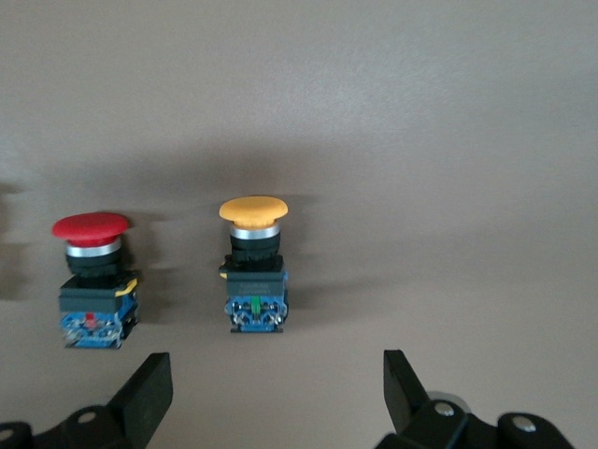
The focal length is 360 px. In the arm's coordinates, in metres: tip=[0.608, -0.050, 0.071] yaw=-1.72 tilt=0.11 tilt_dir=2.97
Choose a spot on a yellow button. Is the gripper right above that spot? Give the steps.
Yellow button: at (255, 267)
Spot straight below the gripper: (282, 307)
Gap right in the image: about -0.015 m
Gap up in the image: about 0.025 m
Image right, in the arm's axes = (cos(yaw), sin(yaw)) = (cos(-1.72), sin(-1.72)) = (-0.149, -0.989)
Image up, in the arm's axes = (-sin(yaw), cos(yaw)) = (0.989, -0.149)
Move = gap right * image right + gap up * image up = -0.015 * (-0.149, -0.989) + 0.025 * (0.989, -0.149) = (0.027, 0.011) m
Goal = tip + move = (0.608, -0.050) + (0.027, 0.011) = (0.635, -0.039) m
Length of the move = sqrt(0.027^2 + 0.011^2) = 0.029 m
Lined up (within 0.02 m)? 0.029 >= 0.02, so no
